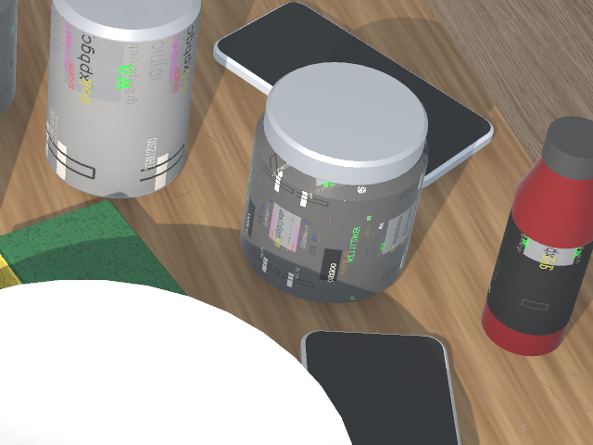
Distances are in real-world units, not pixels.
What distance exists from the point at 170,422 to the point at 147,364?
0.033 meters

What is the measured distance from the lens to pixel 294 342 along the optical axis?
86.9 centimetres

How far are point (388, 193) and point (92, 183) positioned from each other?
0.167 metres

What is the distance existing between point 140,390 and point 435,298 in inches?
8.00

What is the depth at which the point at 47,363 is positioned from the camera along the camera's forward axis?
29.33 inches

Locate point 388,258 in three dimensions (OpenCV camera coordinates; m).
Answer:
(0.046, 0.018, 0.879)

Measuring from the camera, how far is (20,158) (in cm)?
94.3

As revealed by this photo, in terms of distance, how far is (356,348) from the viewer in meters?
0.860

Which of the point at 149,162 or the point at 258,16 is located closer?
the point at 149,162

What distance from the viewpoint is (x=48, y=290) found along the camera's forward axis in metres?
0.717

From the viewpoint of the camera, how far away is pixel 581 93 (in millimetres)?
2487

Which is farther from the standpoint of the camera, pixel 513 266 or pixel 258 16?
pixel 258 16

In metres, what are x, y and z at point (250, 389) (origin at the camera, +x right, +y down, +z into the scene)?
(-0.019, 0.069, 0.729)

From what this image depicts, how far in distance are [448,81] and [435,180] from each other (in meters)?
0.093

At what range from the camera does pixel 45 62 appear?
1006 millimetres

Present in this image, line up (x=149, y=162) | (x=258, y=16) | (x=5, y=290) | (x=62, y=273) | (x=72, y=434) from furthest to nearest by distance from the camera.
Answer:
1. (x=258, y=16)
2. (x=149, y=162)
3. (x=62, y=273)
4. (x=72, y=434)
5. (x=5, y=290)

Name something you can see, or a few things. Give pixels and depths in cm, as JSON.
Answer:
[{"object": "can", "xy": [119, 93], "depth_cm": 87.7}, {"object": "bottle", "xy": [545, 245], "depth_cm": 83.3}]

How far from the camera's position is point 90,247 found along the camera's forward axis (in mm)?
858
